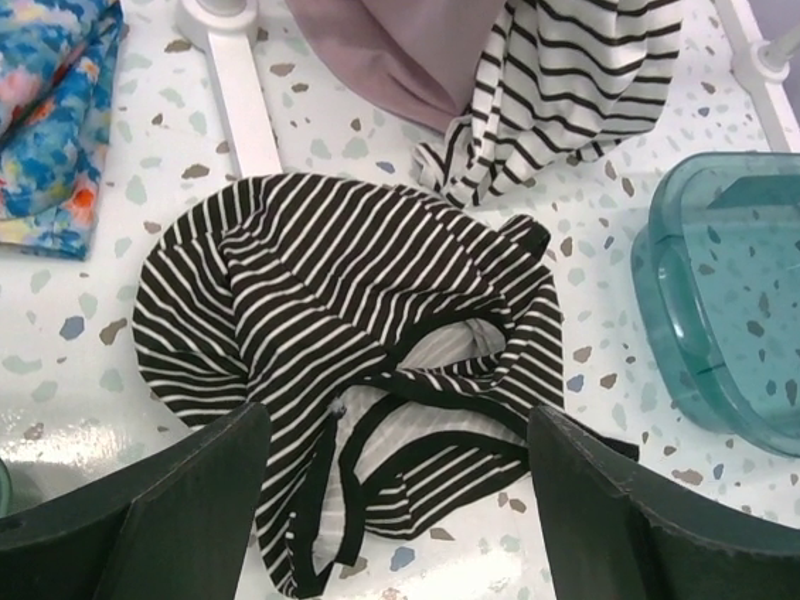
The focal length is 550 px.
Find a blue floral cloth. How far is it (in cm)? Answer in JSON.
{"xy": [43, 40], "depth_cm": 33.1}
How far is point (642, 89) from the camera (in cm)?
40.3
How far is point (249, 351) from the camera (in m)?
0.305
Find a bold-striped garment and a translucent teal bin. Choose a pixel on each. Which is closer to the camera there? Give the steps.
Bold-striped garment: at (388, 323), depth ≈ 32.8 cm
Translucent teal bin: at (753, 248), depth ≈ 56.0 cm
Compare the depths: 32.8 < 56.0
Closer: bold-striped garment
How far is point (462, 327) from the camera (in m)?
0.368
